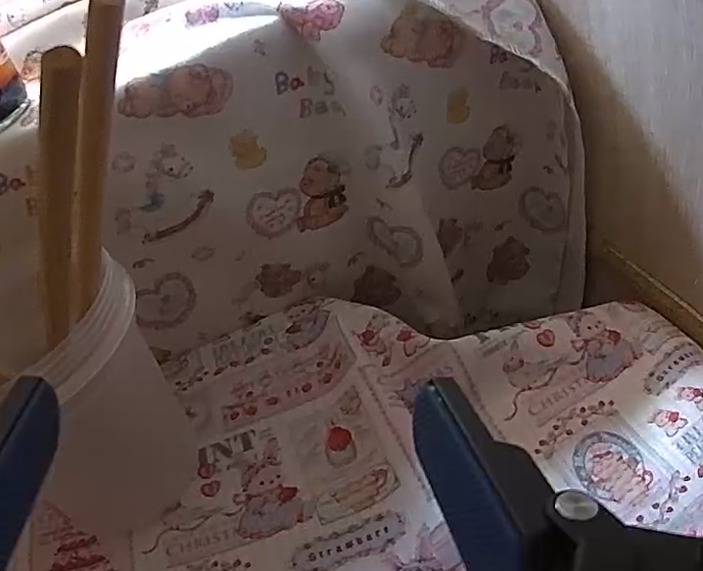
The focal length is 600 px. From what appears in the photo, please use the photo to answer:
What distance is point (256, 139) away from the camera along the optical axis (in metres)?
0.263

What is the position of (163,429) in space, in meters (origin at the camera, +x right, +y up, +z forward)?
(-0.074, -0.060, 0.230)

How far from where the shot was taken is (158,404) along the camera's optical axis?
22.6 centimetres

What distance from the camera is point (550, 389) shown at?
25.1 cm

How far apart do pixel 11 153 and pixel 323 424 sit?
0.180 meters

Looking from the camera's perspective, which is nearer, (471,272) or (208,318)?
(208,318)

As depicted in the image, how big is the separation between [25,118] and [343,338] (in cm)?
17.7

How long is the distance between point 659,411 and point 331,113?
0.199 m

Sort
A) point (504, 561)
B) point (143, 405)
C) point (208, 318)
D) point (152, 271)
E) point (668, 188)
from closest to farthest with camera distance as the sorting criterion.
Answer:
point (504, 561)
point (143, 405)
point (668, 188)
point (152, 271)
point (208, 318)

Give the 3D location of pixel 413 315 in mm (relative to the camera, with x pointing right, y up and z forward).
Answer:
(35, -17, 334)

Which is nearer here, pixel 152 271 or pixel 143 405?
pixel 143 405

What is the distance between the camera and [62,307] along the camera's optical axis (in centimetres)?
16.2

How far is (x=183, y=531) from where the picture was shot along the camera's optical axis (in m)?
0.230

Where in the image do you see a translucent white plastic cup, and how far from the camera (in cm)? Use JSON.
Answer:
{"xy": [113, 429], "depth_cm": 20.3}

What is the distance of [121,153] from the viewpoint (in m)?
0.238

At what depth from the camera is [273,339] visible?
0.308m

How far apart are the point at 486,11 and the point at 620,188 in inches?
4.24

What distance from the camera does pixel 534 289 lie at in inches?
14.90
